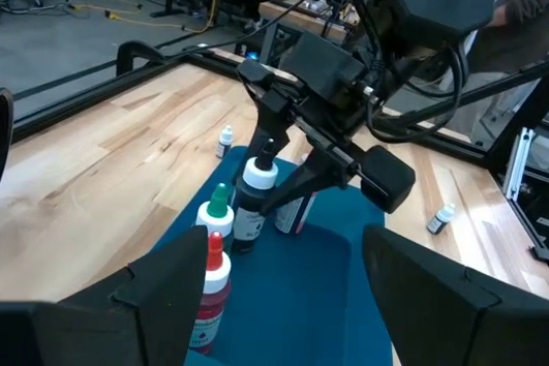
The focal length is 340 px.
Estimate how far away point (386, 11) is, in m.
0.229
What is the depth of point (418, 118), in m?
0.724
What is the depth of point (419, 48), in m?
0.234
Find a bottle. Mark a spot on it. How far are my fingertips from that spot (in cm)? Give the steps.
Where the fingertips would meet: at (288, 241), depth: about 11.0 cm
Bottle: at (253, 186), depth: about 29.0 cm
Ahead = object depth - fingertip depth = 29.0 - 11.0 = 18.0 cm
Right of the fingertips: about -1.3 cm
Down from the fingertips: about -1.6 cm
Straight-line distance = sqrt(ahead^2 + right^2 + down^2) = sqrt(18.0^2 + (-1.3)^2 + (-1.6)^2) = 18.1 cm
